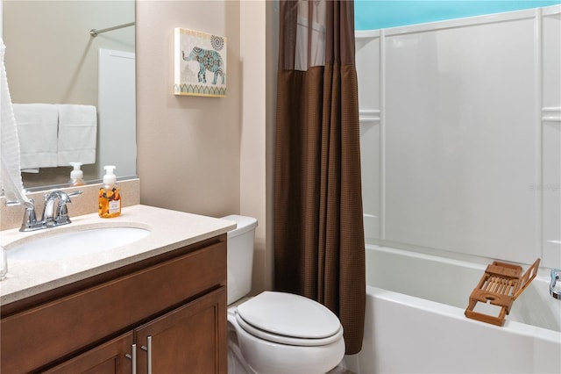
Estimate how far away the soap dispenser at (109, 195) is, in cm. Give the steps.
Edges: (109, 165), (109, 218)
Real span ≈ 19.4 cm
Span in pixels = 218 - 165 = 53 px
Focal length ≈ 430 px
Distance = focal length × real span / span in pixels = 430 × 19.4 / 53 = 157.4 cm
